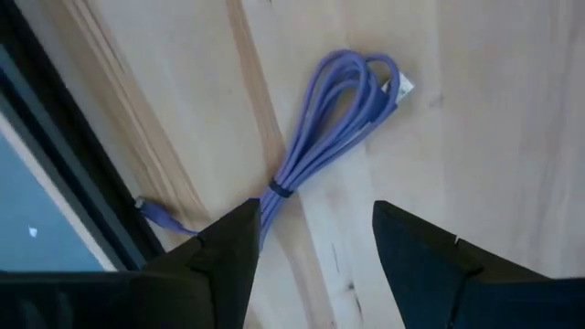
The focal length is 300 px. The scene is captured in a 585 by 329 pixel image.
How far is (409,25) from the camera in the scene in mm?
138

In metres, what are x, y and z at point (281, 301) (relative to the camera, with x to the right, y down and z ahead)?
(-0.009, 0.098, 0.216)

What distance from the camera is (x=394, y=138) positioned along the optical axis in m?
0.163

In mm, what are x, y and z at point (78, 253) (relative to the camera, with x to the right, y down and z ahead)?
(-137, 55, 186)

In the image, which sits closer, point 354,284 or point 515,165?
point 515,165

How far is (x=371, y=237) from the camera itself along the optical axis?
19.2 centimetres

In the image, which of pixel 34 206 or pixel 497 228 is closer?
pixel 34 206

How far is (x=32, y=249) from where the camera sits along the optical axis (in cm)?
18.6

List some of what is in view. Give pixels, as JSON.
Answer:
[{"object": "cable", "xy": [334, 100]}]

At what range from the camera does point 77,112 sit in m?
0.149

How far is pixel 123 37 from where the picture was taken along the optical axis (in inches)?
5.38

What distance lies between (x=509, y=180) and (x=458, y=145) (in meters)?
0.044

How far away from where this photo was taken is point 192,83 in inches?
5.78

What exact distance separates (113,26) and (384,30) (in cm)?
12.5

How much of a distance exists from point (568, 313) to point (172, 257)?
0.069 meters

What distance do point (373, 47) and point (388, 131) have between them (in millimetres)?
45

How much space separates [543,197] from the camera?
0.601 feet

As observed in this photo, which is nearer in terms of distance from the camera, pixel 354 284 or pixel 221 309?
pixel 221 309
